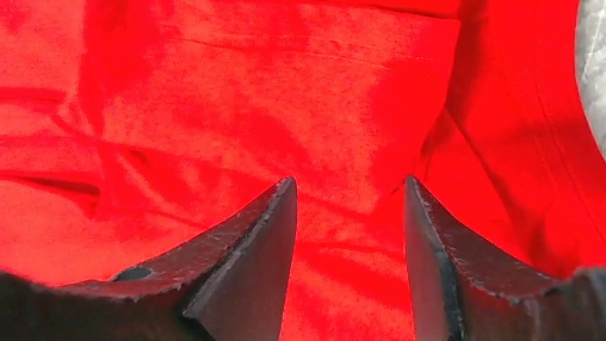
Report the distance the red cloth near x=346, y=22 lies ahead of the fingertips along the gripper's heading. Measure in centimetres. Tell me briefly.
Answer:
About 7.1 cm.
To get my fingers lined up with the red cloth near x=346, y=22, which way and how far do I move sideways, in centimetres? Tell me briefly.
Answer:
0.3 cm to the left, more or less.
